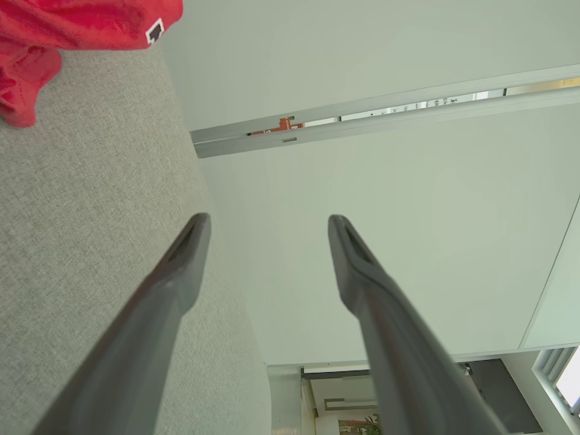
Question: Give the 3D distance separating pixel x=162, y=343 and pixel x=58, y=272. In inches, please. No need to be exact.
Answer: 5

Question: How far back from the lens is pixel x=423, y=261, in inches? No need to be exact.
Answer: 36

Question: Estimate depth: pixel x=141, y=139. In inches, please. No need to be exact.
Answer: 10

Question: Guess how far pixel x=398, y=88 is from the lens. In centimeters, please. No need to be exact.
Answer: 66

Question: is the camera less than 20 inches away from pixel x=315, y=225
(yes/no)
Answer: No

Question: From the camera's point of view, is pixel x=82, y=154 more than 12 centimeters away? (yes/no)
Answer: Yes

